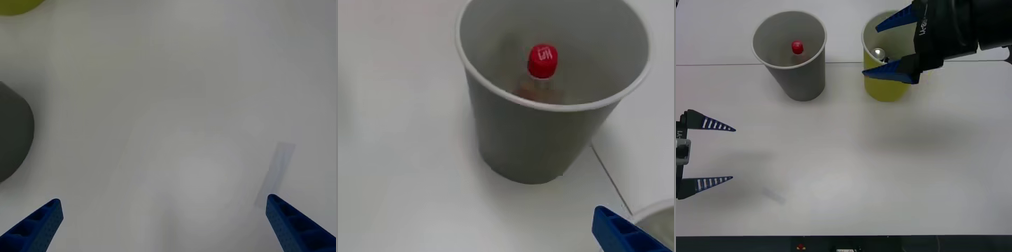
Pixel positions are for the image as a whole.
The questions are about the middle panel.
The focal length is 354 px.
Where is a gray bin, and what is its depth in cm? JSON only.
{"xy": [525, 145], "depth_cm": 40.4}
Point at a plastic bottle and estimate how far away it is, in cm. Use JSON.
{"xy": [542, 66], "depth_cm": 37.2}
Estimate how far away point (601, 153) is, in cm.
54.6
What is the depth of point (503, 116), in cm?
36.6
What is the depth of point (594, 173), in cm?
52.8
